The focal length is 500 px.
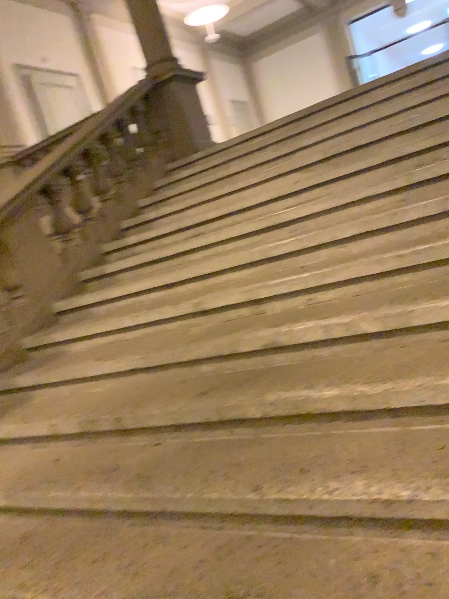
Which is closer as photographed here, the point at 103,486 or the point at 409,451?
the point at 409,451

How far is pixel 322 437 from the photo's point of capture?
5.45 ft

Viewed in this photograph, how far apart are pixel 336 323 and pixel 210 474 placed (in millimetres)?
760

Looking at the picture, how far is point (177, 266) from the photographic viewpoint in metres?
3.19

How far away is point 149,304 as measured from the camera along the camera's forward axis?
2.99 metres

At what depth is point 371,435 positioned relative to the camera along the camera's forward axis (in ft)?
5.17

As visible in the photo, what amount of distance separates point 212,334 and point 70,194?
2087mm

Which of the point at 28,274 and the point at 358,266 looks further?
the point at 28,274

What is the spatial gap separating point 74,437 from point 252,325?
0.96 m

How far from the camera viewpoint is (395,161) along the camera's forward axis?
2.91m

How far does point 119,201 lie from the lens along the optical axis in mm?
4348

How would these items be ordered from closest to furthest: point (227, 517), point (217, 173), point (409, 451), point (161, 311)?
1. point (409, 451)
2. point (227, 517)
3. point (161, 311)
4. point (217, 173)

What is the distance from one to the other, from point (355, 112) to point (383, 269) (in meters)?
2.09

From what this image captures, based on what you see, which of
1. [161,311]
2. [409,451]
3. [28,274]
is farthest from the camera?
[28,274]

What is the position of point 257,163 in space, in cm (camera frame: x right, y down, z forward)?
(27, -103, 398)

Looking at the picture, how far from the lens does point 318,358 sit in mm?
1936

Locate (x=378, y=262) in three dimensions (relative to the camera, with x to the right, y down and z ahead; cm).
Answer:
(69, -14, 221)

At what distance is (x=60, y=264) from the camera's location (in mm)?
3629

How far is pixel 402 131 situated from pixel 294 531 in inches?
103

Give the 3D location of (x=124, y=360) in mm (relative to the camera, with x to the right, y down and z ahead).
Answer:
(-524, 355, 2633)

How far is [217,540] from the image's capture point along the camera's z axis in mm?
1554

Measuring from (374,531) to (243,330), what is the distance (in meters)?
1.10
